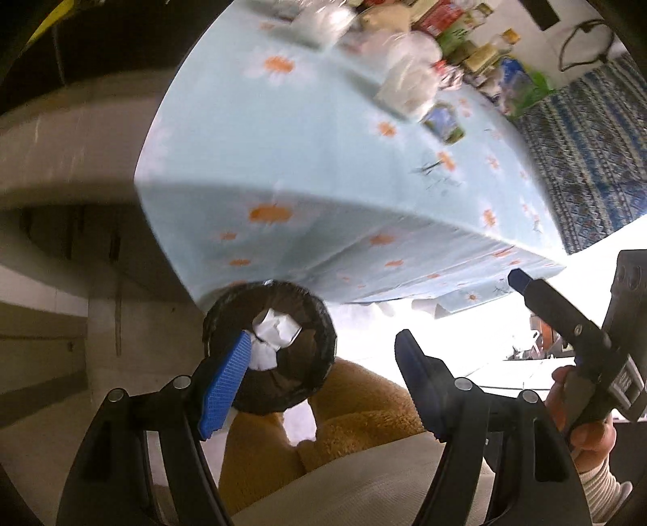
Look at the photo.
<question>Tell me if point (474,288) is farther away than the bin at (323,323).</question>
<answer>yes</answer>
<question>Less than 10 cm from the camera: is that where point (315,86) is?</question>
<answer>no</answer>
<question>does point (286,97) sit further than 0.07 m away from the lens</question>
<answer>yes</answer>
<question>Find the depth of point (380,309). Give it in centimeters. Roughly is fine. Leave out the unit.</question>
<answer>121</answer>
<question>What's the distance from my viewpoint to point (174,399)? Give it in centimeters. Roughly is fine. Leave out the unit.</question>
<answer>6</answer>
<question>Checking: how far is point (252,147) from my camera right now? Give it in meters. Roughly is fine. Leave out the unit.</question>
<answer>0.12</answer>
